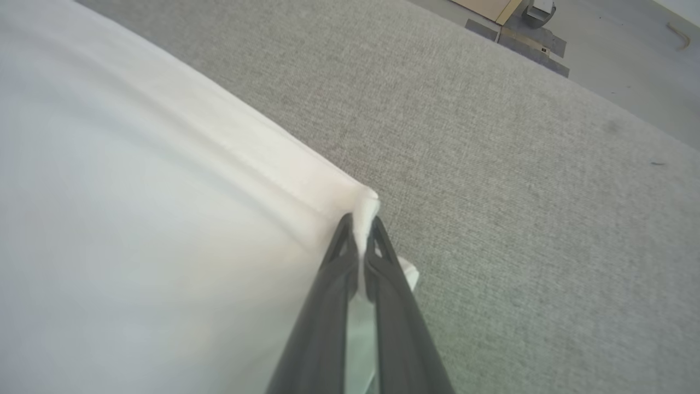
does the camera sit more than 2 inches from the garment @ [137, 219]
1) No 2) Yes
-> 2
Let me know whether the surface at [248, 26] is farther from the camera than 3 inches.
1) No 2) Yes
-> 2
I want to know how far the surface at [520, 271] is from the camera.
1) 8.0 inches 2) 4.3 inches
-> 2
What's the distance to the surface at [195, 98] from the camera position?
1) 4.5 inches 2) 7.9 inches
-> 1
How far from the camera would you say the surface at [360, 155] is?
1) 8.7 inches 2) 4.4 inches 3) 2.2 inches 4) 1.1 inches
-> 2
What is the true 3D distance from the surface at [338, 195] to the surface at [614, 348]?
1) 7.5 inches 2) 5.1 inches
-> 2
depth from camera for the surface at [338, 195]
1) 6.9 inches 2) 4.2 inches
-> 2
